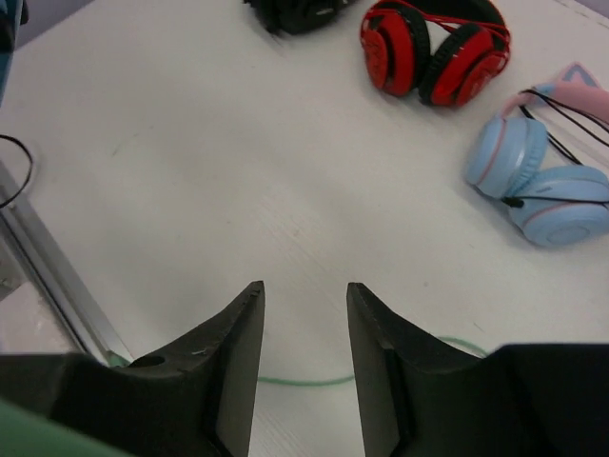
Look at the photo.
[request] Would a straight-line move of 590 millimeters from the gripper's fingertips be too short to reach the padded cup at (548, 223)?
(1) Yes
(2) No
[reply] 2
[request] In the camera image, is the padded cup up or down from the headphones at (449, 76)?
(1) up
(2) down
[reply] 2
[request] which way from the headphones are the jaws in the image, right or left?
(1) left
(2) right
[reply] 1
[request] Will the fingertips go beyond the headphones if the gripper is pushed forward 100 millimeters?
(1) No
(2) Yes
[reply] 1
